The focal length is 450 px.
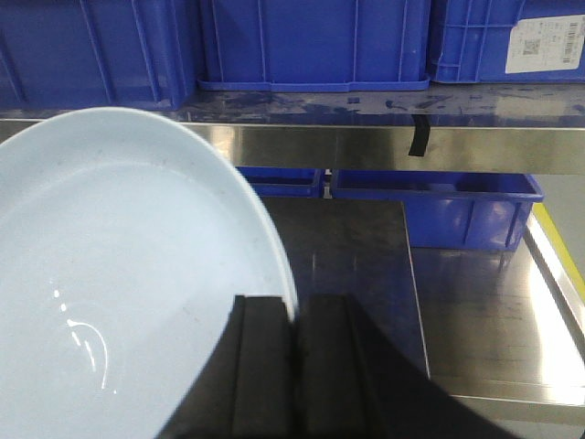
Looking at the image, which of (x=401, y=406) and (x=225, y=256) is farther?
(x=225, y=256)

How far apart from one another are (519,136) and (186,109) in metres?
0.419

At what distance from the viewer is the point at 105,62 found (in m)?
0.613

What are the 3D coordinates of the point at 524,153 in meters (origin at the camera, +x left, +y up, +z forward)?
(-0.270, 0.056, 0.529)

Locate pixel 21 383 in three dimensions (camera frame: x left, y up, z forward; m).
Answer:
(0.096, -0.065, 0.161)

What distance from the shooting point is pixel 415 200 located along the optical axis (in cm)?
106.7

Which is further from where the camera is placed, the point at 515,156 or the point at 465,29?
the point at 465,29

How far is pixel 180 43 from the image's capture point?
621 millimetres

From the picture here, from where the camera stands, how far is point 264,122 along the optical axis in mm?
560

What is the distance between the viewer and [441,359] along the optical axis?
870 mm

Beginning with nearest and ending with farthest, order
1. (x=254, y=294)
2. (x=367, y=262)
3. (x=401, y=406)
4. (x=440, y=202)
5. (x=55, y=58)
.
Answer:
(x=401, y=406) → (x=254, y=294) → (x=367, y=262) → (x=55, y=58) → (x=440, y=202)

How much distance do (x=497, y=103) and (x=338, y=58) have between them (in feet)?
0.763

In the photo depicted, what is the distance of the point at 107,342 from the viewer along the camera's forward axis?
167 mm

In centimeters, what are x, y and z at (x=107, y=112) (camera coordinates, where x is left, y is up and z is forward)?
(6.5, 3.2, 16.2)

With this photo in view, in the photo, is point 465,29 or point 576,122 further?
point 465,29

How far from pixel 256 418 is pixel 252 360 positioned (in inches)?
0.62

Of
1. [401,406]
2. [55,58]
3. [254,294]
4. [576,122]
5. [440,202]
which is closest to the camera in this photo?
[401,406]

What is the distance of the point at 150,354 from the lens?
162 millimetres

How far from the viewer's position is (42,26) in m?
0.596

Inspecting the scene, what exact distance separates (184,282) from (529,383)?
85.0 centimetres

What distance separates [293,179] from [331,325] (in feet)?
3.888

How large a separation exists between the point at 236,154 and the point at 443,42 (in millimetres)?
353

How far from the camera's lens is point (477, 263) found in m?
1.097
